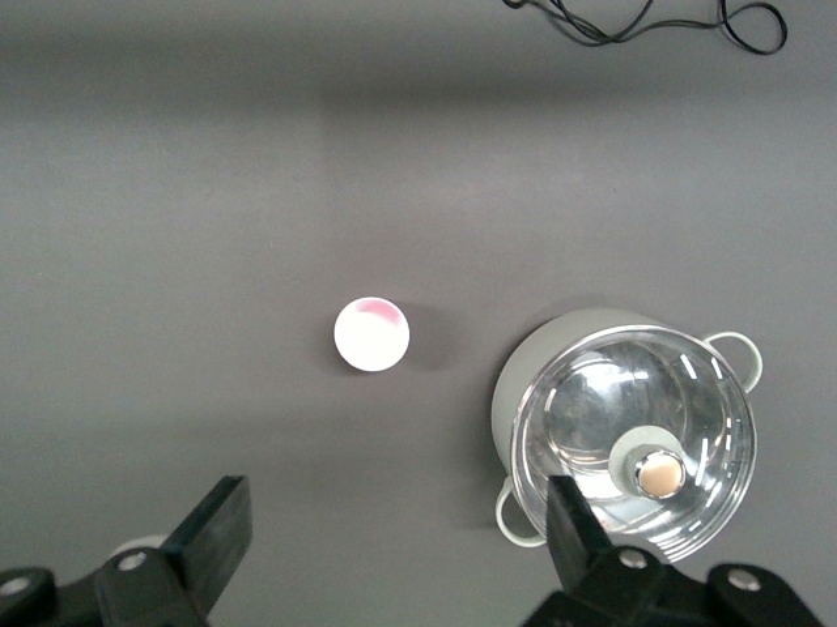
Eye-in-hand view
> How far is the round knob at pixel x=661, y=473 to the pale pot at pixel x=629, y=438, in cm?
~3.7 cm
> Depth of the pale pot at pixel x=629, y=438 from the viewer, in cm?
Around 44.9 cm.
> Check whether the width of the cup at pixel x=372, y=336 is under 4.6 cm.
No.
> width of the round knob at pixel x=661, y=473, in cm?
4.0 cm, roughly.
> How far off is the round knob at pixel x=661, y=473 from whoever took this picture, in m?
That's 0.430 m.
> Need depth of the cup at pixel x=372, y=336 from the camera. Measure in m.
Looks like 0.567 m.
